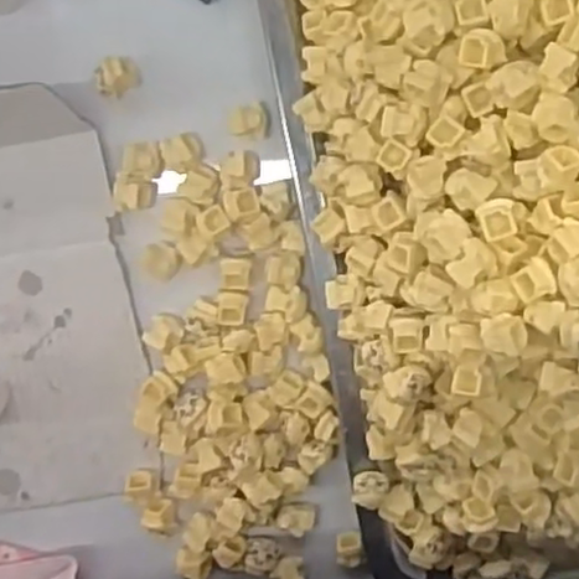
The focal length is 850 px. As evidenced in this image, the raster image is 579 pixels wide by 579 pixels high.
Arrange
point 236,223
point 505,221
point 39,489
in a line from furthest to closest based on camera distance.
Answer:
1. point 39,489
2. point 236,223
3. point 505,221

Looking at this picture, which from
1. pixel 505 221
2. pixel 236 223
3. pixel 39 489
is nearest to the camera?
pixel 505 221

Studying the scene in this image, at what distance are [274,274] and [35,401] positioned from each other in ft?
0.389

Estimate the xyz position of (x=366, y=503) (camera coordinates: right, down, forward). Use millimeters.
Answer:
(31, 85, 337)

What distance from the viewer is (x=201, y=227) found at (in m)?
0.349

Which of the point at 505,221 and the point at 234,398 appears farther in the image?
the point at 234,398

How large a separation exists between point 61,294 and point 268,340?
0.297 ft

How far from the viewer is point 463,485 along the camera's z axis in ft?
1.085

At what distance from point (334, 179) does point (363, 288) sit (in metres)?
0.044

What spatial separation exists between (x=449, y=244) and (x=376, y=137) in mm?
48

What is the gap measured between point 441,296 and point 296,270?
0.077 m

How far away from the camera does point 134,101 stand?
1.167ft

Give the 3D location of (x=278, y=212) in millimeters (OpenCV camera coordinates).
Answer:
(-4, -31, 345)

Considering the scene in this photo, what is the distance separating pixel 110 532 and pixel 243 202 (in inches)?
6.25

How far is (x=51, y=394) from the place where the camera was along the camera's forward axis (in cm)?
37.9

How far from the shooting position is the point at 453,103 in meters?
0.285

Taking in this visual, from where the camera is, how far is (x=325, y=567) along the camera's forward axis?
37.7 cm

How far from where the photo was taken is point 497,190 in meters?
0.281

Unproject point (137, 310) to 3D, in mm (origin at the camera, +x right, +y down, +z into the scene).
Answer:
(-63, 8, 367)

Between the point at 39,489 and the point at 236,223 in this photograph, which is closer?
the point at 236,223

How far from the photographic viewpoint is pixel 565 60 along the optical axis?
262mm

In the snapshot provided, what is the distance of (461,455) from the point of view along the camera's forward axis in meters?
0.325
